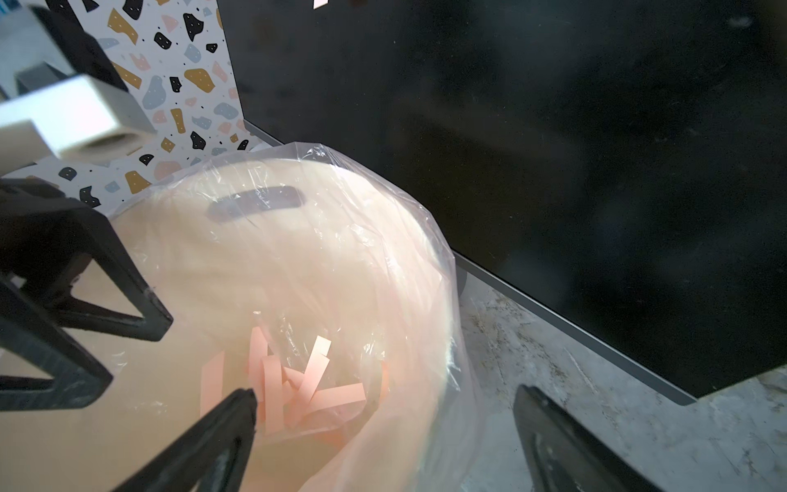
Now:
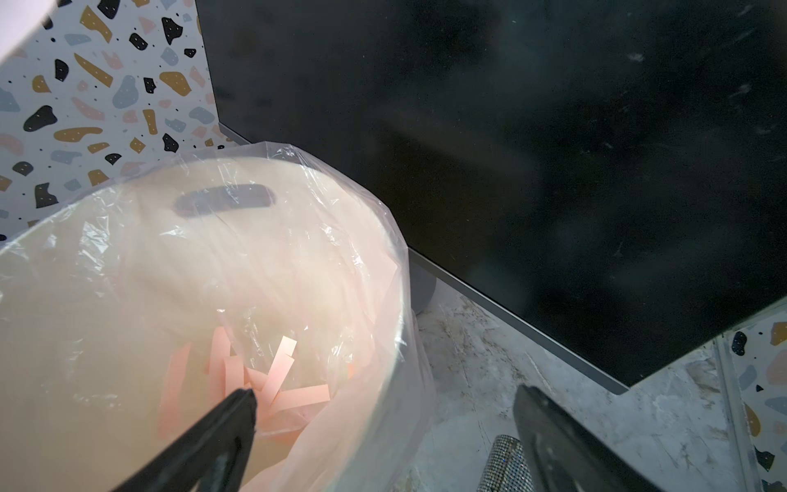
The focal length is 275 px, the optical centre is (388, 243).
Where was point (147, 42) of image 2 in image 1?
[171, 40]
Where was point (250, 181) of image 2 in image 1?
[280, 183]
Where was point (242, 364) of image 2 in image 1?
[279, 364]
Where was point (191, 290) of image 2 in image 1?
[227, 293]
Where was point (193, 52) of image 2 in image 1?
[215, 47]
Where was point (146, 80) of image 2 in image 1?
[172, 79]
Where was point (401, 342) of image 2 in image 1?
[452, 364]
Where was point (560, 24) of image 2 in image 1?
out of view
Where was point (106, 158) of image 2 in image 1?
[140, 159]
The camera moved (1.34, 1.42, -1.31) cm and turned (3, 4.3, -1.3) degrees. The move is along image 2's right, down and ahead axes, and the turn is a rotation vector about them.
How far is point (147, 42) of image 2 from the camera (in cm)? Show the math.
Match in image 1: (171, 40)
Lens distortion: small, but non-square pixels can throw off triangulation
Depth ≈ 54.6 cm
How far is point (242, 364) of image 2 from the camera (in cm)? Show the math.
Match in image 1: (279, 364)
Lens distortion: small, but non-square pixels can throw off triangulation
Depth ≈ 31.4 cm
